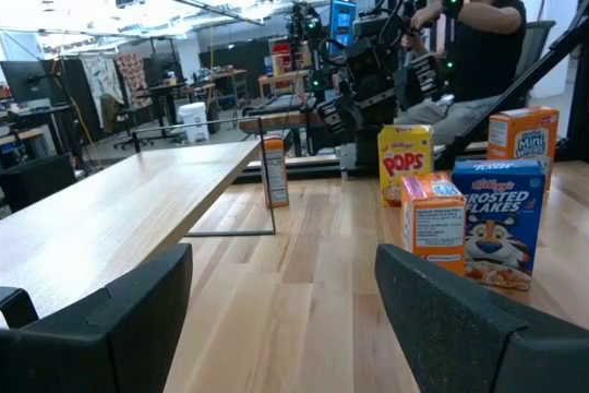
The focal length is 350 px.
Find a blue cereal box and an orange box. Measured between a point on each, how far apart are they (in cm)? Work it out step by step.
Blue cereal box: at (500, 185), depth ≈ 32.3 cm
Orange box: at (432, 197), depth ≈ 29.4 cm
Gap across the image ≈ 7.9 cm
Depth gap = 32.3 - 29.4 = 2.9 cm
Total distance = √(gap across the image² + depth gap²) = √(7.9² + 2.9²) = 8.4 cm
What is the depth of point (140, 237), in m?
0.246
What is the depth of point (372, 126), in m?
0.679
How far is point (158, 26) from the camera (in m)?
4.445
